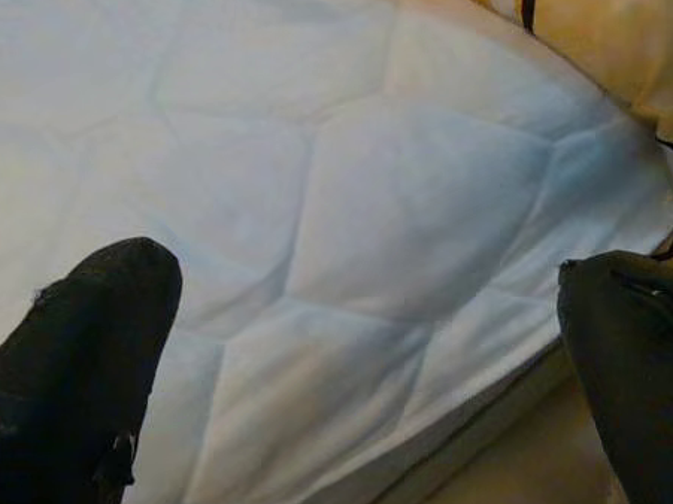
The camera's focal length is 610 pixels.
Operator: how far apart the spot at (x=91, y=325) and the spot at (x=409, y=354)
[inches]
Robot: 10.7in.
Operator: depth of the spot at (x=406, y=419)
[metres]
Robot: 0.342m.
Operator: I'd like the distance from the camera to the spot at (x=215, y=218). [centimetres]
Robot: 29.5cm.
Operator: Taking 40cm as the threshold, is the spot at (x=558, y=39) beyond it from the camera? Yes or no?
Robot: No.
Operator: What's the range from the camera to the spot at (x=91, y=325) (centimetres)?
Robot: 7.2cm.
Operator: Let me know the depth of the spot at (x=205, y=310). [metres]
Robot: 0.287m.
